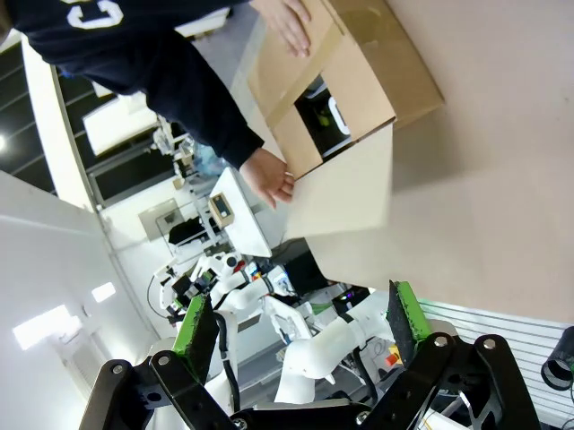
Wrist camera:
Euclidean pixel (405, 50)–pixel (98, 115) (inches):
212.7
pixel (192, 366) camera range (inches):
4.3
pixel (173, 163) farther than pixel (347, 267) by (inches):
168.1
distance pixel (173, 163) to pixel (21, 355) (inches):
167.0
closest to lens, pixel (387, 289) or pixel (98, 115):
pixel (387, 289)
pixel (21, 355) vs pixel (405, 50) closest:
pixel (405, 50)
